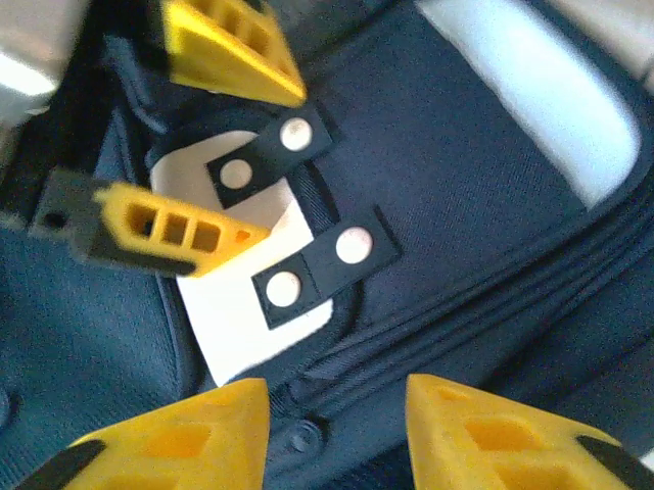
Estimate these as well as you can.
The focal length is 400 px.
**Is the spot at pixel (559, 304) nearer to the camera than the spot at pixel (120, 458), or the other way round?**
The spot at pixel (120, 458)

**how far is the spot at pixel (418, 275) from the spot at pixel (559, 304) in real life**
Approximately 1.9 inches

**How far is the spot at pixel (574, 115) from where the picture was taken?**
Approximately 5.8 inches

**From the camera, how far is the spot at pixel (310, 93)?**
Approximately 7.3 inches

